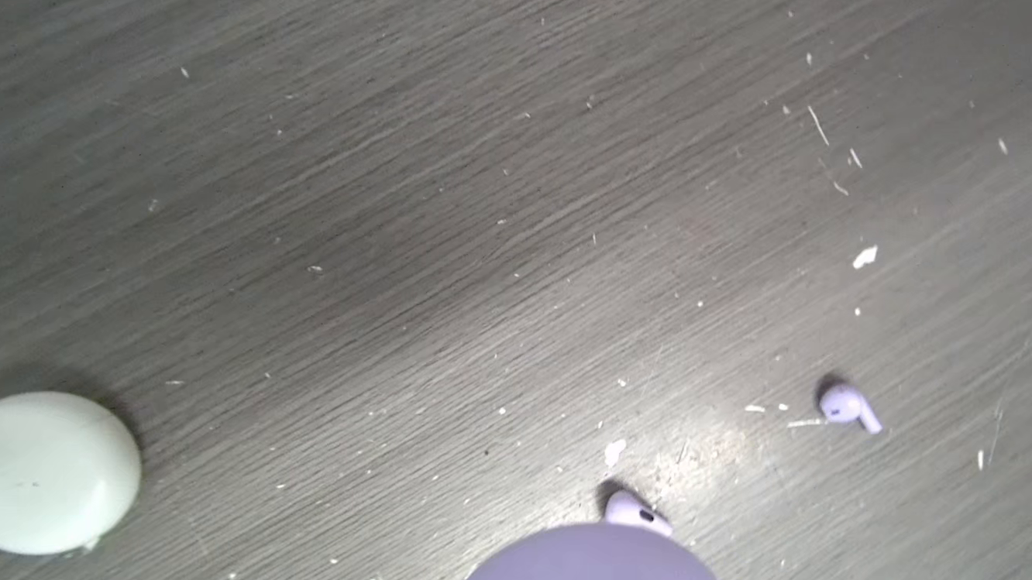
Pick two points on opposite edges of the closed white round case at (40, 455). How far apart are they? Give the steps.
True size: about 5.0 cm
Edges: (40, 391), (40, 555)
Size in pixels = 555 - 391 = 164 px
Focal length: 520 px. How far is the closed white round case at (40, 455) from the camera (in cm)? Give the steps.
Distance = focal length * true size / size in pixels = 520 * 5.0 / 164 = 15.9 cm
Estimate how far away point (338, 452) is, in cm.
19.7
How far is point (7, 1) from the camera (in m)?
0.162
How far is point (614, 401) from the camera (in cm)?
21.5
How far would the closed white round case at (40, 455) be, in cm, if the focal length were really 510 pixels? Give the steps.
Distance = focal length * true size / size in pixels = 510 * 5.0 / 164 = 15.5 cm
